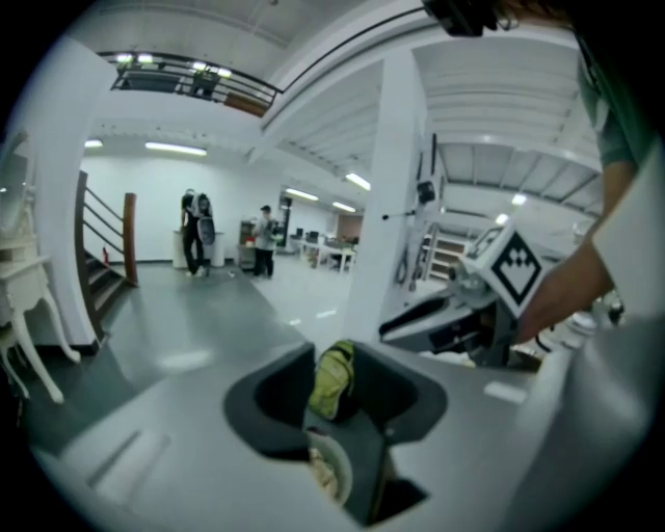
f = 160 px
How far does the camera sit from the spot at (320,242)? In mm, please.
Along the camera's viewing axis, the spot at (320,242) is 5839 mm out.
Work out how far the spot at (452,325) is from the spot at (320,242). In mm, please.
A string stretched from the spot at (452,325) to the spot at (320,242) would measure 5824 mm.
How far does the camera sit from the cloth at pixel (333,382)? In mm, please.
The cloth at pixel (333,382) appears at a camera distance of 660 mm.
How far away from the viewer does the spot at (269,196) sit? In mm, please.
The distance from the camera to the spot at (269,196) is 3656 mm.
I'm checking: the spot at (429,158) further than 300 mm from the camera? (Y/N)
Y.
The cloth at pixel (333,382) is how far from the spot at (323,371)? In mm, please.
The actual distance between the spot at (323,371) and the cloth at pixel (333,382) is close to 78 mm.
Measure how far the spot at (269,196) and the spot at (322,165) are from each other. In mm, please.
The spot at (269,196) and the spot at (322,165) are 1568 mm apart.
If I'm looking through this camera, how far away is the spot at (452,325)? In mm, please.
The camera sees the spot at (452,325) at a depth of 129 mm.
